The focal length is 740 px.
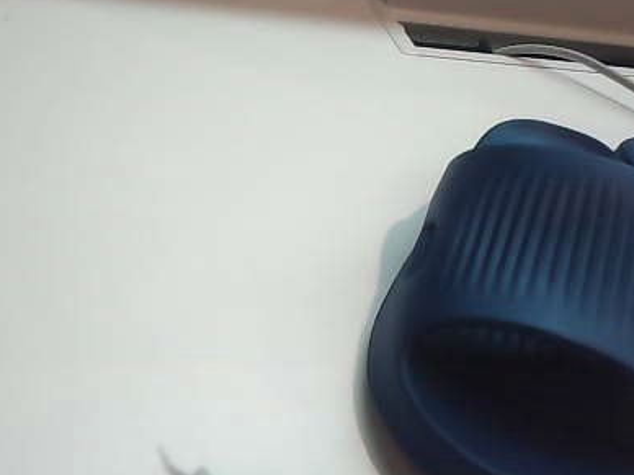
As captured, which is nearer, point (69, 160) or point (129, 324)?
point (129, 324)

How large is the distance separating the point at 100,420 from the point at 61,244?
0.320ft

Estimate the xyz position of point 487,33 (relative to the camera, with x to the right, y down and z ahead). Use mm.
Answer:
(149, -179, 650)

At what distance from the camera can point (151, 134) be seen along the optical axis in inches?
16.09

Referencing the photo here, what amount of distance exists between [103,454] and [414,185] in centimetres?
23.7

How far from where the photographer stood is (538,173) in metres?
0.30

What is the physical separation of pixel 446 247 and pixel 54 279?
0.523 feet

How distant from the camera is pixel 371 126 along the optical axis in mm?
466

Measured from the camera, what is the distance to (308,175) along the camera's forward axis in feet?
1.33

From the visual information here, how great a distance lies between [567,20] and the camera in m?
0.69

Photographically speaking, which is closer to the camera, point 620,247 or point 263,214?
point 620,247

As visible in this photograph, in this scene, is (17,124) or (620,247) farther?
(17,124)

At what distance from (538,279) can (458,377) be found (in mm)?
45

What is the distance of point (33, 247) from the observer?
1.040ft

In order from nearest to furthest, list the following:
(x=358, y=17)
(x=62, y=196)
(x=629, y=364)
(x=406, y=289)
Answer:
(x=629, y=364), (x=406, y=289), (x=62, y=196), (x=358, y=17)

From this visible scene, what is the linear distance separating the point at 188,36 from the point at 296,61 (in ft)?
0.26

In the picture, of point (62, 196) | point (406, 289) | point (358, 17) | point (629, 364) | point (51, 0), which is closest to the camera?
point (629, 364)

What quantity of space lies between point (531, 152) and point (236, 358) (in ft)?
0.49

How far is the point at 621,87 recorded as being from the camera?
60.2 centimetres

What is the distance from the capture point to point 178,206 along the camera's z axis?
36.0 cm

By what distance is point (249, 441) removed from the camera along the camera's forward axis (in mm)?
259

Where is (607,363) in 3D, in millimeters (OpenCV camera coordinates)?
(95, 41, 248)

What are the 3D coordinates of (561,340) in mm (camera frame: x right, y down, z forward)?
(81, 34, 250)
